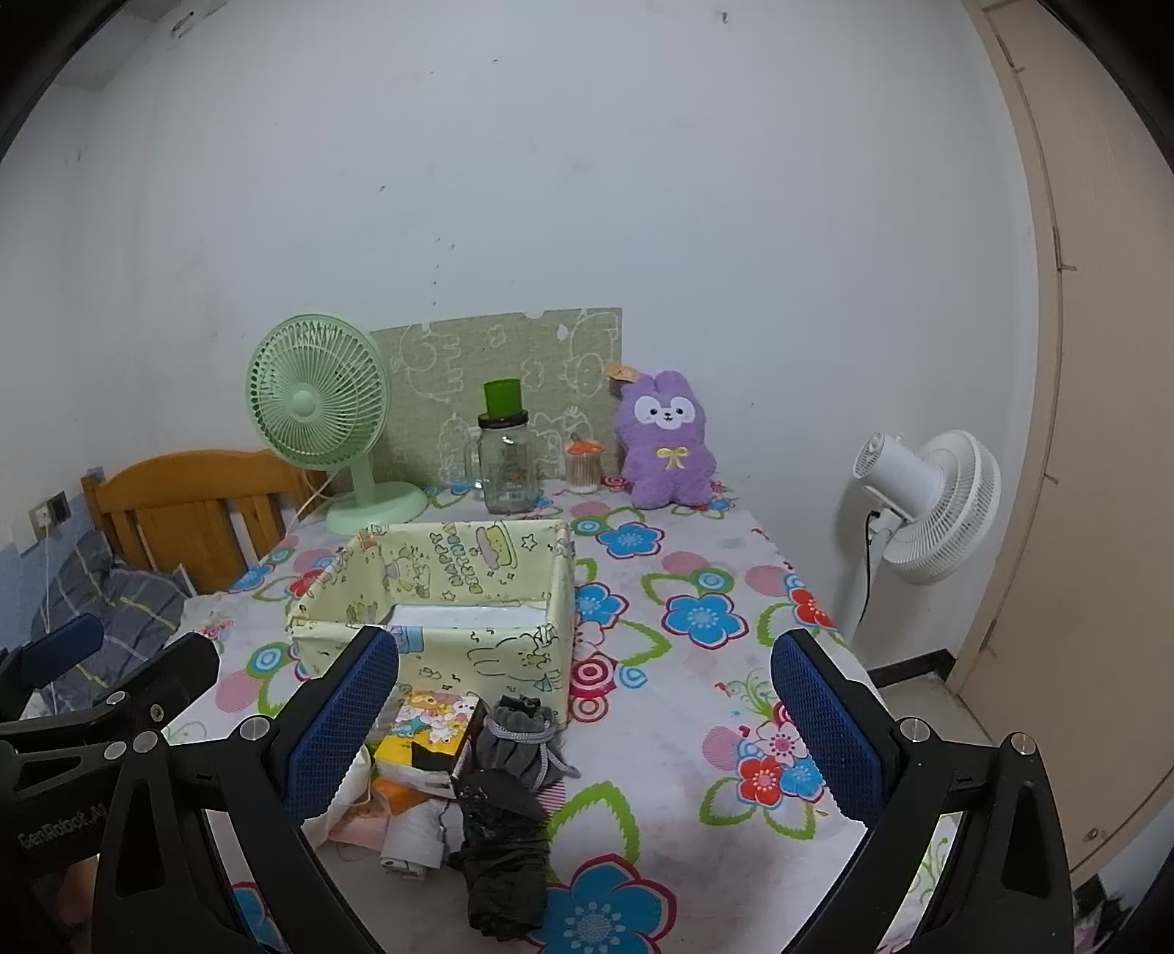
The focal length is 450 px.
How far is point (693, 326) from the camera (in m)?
0.687
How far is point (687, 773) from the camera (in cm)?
25.4
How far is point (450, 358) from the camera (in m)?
0.697
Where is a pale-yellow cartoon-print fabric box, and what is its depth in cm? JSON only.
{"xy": [519, 561], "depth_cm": 39.9}
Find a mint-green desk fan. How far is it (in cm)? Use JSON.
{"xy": [320, 395], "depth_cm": 48.6}
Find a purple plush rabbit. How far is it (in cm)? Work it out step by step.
Pixel: (670, 465)
Opposite edges: (625, 447), (704, 435)
Size in the image = √((704 - 625)² + (447 - 435)²) = 80 px
Physical size ≈ 11.8 cm
Depth = focal length · physical size / size in the image = 450 · 11.8 / 80 = 66.4 cm
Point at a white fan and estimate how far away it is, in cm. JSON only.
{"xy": [939, 494], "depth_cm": 58.3}
